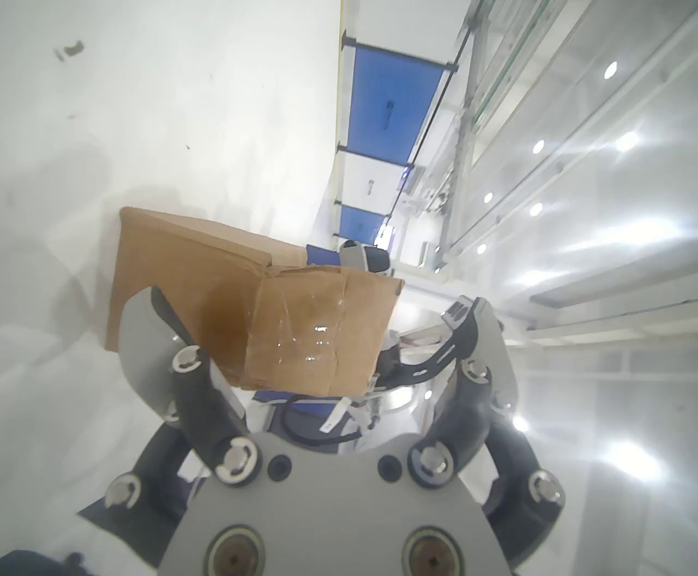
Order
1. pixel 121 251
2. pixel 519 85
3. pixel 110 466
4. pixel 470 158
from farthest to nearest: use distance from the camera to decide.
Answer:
pixel 470 158 > pixel 519 85 > pixel 110 466 > pixel 121 251

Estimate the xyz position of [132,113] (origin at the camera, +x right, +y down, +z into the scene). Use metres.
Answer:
(-0.097, -0.082, 0.115)

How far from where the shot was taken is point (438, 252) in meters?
6.74

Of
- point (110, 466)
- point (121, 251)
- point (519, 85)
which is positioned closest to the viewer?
point (121, 251)

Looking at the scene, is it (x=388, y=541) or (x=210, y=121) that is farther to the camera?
(x=210, y=121)

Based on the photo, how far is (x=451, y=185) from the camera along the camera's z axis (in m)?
6.12

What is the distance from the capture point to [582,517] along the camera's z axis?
3.77 meters

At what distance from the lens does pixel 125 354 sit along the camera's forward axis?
3.22 inches

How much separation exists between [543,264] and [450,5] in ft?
15.47

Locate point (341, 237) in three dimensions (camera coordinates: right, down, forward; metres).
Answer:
(0.046, -1.105, 5.719)

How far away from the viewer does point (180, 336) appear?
0.09 m

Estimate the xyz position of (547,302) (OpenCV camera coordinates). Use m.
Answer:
(4.313, 0.296, 5.259)

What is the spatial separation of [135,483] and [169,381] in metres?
0.03

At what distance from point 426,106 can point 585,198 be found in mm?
3386

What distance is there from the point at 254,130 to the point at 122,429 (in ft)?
0.84

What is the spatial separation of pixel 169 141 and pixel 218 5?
0.09 m

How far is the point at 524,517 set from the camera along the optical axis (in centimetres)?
6.1

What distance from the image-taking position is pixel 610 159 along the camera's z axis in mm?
3606

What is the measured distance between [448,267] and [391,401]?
6.75 m

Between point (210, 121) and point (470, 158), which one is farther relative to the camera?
point (470, 158)

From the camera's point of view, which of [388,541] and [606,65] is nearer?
[388,541]

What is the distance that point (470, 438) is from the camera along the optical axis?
0.07m

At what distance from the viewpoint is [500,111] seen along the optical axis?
5113mm
